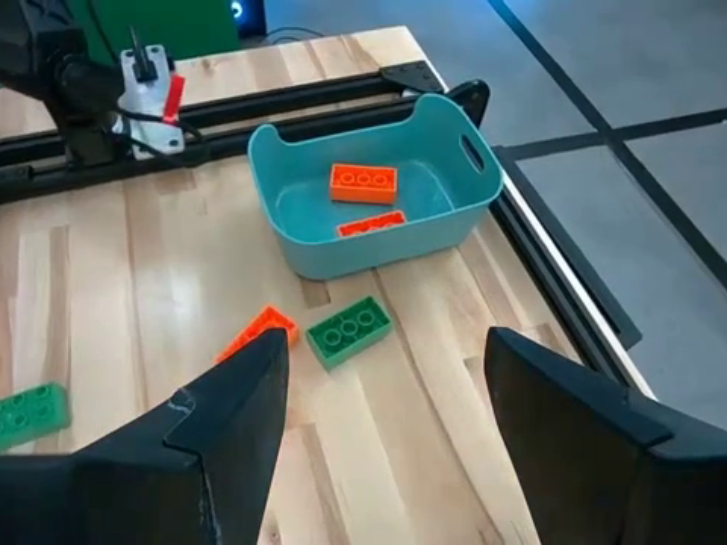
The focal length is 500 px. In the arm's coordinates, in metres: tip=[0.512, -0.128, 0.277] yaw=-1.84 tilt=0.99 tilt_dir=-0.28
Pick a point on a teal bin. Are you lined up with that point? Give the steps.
Teal bin: pixel (453, 193)
Going straight down, the gripper lands at: (360, 539)
Error right in the image: about 0.096 m
Error up in the image: about 0.307 m
Image right, in the arm's axes = (cos(yaw), sin(yaw)) = (cos(-1.84), sin(-1.84)) = (-0.266, -0.964)
Image up, in the arm's axes = (-sin(yaw), cos(yaw)) = (0.964, -0.266)
Move = error right * image right + error up * image up = 0.096 * (-0.266, -0.964) + 0.307 * (0.964, -0.266) = (0.270, -0.174) m
New position = tip + move = (0.512, -0.128) + (0.270, -0.174) = (0.782, -0.302) m
Length of the move = sqrt(0.270^2 + (-0.174)^2) = 0.321 m
Lined up (within 0.02 m)? 0.321 >= 0.02, so no
